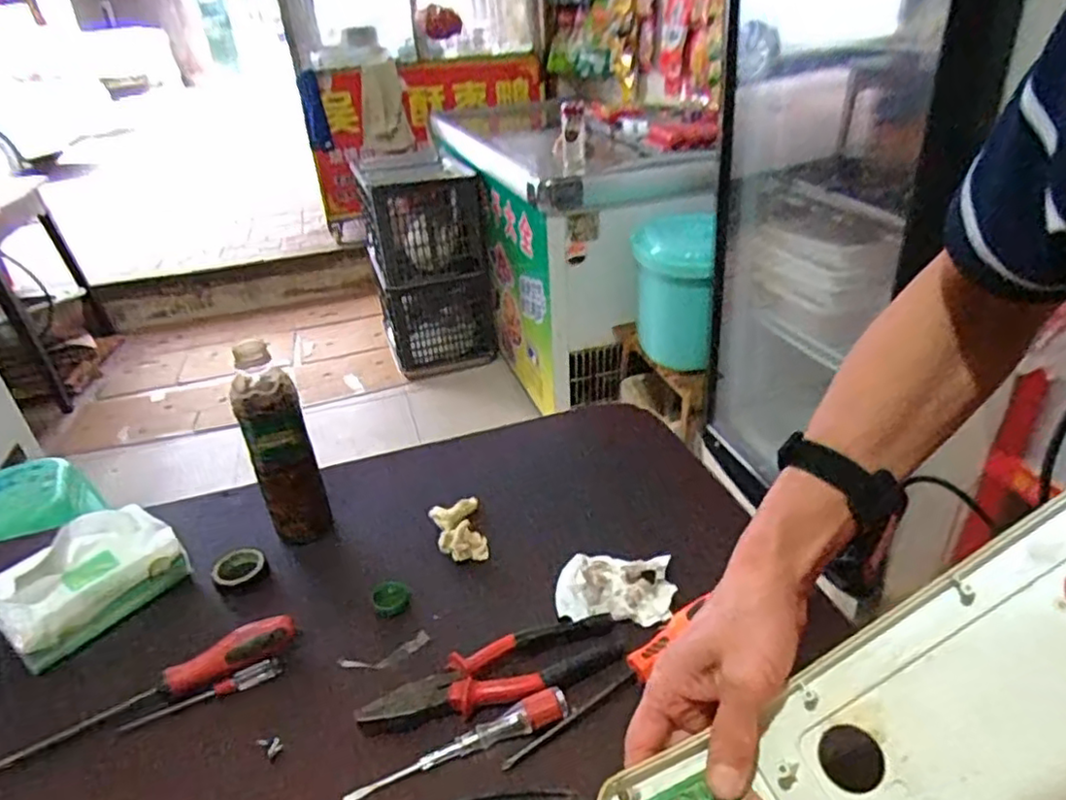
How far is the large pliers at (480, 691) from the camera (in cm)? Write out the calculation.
Edge pixels: (355, 718), (622, 636)
Actual size parallel to the image plane ~ 22.2 cm
Size in pixels = sqrt((622 - 355)**2 + (718 - 636)**2) = 279 px
Focal length ~ 650 px
Distance from the camera = focal length * actual size / size in pixels = 650 * 22.2 / 279 = 51.7 cm
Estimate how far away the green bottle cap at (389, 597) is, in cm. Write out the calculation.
Edge pixels: (372, 598), (411, 598)
Actual size parallel to the image plane ~ 3.7 cm
Size in pixels = 411 - 372 = 39 px
Distance from the camera = focal length * actual size / size in pixels = 650 * 3.7 / 39 = 61.7 cm
